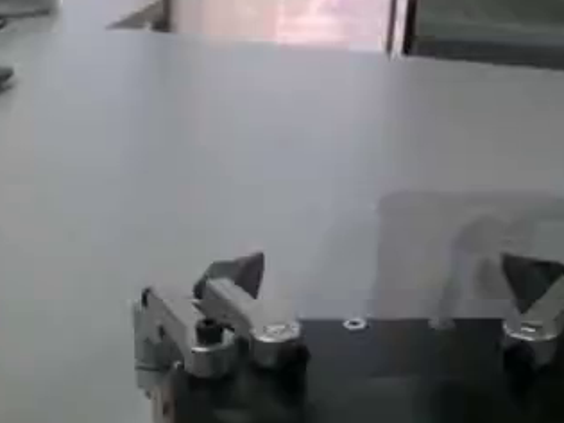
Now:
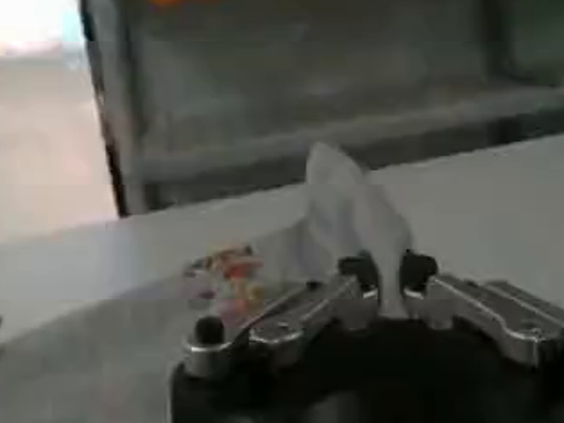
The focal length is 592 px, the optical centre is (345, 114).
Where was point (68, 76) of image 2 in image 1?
out of view
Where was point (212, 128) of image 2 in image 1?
[473, 2]
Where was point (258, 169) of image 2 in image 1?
[493, 52]
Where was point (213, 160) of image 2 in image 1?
[482, 32]
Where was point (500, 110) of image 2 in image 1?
out of view
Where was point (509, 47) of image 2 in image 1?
out of view
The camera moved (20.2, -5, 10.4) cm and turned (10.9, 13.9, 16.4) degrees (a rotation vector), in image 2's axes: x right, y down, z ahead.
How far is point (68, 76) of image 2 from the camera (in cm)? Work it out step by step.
In image 1: out of view, so can't triangulate
Depth by eye ≈ 154.9 cm
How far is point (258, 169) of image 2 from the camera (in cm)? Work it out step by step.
In image 1: (493, 52)
Lens distortion: small
With the camera's turn undone = (493, 52) rotated by (-10.9, -13.9, -16.4) degrees = (341, 146)
Disparity in x = 341 − 258 = 83 px
Pixels from centre = 341 − 345 = -4 px
Depth = (focal length × move right − pixels from centre × move ahead) ÷ disparity = (592 × 20.2 − (-4) × 10.4) ÷ 83 = (11958.4 − (-41.6)) ÷ 83 = 12000 ÷ 83 = 144.6 cm
